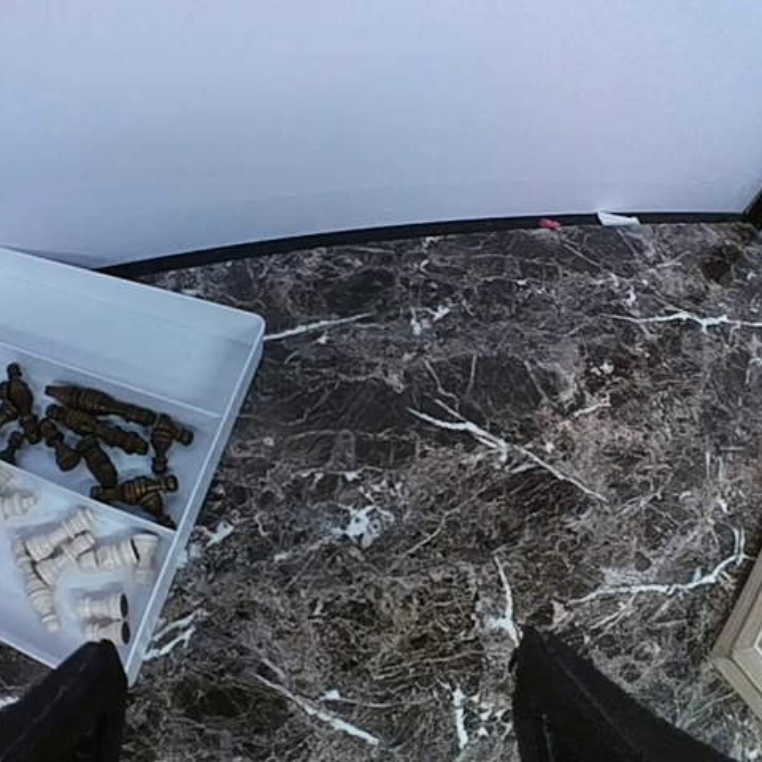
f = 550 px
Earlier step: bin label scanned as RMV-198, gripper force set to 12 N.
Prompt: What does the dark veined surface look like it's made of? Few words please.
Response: Marble or marble-look stone

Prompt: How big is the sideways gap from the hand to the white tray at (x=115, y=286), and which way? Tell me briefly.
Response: Probably 151 millimeters to the left.

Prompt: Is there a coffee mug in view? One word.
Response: No

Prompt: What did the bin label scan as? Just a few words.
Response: RMV-198

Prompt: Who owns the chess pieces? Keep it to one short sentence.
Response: I can't tell who owns them from a photo.

